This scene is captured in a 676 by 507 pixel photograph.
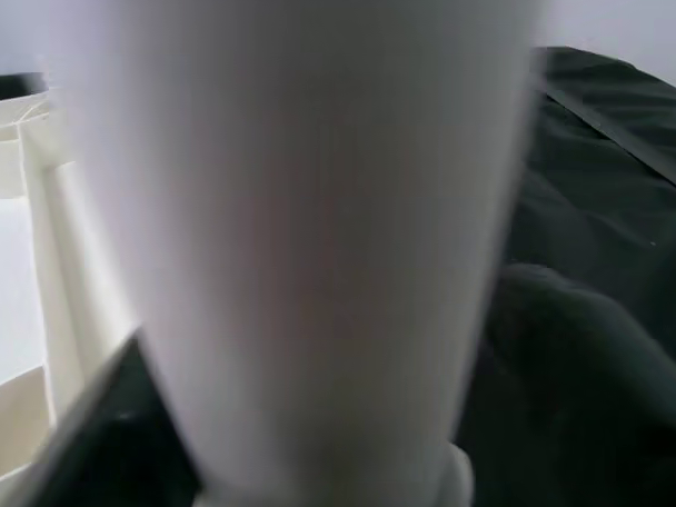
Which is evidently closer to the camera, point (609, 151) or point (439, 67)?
point (439, 67)

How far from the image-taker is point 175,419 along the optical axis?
6.7 cm

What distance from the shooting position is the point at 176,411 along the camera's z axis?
67 millimetres

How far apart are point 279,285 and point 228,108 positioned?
2.2cm

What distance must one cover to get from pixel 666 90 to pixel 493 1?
361mm

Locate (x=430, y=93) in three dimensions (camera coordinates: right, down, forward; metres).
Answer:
(0.010, -0.017, 0.048)

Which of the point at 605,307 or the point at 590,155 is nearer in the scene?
the point at 605,307

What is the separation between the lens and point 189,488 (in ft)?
0.207

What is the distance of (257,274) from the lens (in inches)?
2.21

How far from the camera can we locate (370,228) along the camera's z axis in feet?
0.175

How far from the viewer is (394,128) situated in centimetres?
4.9

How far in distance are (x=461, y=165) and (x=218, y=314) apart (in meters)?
0.037

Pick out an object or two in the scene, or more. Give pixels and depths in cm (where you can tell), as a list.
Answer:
- blurred white table leg (311, 239): 5.3 cm
- white tabletop underside (22, 317)

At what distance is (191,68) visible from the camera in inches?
1.79

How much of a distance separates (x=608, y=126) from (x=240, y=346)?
0.927 feet

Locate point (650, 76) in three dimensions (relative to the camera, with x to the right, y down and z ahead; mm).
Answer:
(238, -135, 342)

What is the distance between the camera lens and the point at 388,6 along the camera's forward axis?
0.141ft

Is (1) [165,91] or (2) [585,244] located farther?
(2) [585,244]
